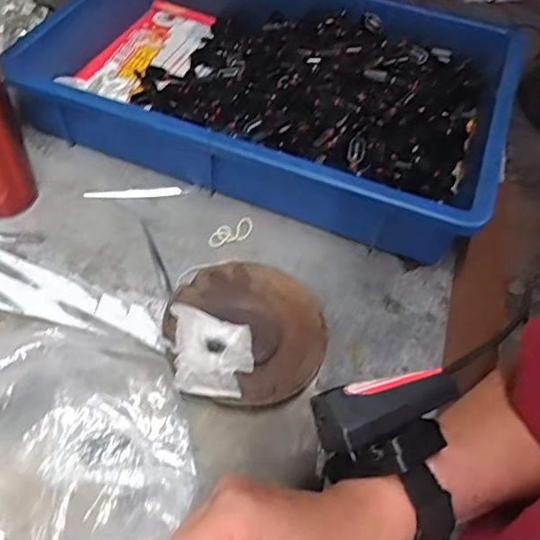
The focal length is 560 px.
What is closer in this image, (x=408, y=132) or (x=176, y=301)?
(x=176, y=301)

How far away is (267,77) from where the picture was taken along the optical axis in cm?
52.4

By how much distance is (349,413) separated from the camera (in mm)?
283

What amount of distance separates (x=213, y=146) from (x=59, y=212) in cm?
15.2

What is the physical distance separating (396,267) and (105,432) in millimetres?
266

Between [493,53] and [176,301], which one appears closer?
[176,301]

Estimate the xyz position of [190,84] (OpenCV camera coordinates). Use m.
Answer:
(-0.081, -0.189, 0.562)

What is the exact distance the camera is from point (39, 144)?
52.3cm

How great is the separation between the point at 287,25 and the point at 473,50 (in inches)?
7.63

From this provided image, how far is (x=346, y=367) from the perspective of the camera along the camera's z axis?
0.42 metres

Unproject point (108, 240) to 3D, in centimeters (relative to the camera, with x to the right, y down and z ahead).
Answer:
(-13.6, -2.5, 46.5)

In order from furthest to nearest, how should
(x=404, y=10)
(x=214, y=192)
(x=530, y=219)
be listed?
1. (x=530, y=219)
2. (x=404, y=10)
3. (x=214, y=192)

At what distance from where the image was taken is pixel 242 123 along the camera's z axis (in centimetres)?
50.7

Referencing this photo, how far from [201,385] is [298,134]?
239mm

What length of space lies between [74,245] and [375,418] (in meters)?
0.29

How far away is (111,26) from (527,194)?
1200 millimetres

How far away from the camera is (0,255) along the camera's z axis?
442 millimetres

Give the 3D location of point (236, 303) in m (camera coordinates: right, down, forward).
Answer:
(-0.026, 0.025, 0.434)

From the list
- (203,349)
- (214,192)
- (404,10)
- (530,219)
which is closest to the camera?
(203,349)

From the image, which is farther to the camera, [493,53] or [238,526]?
[493,53]

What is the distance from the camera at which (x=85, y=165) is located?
0.51 m

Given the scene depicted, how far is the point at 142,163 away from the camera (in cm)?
51.6

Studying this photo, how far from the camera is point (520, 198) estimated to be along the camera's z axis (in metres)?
1.46
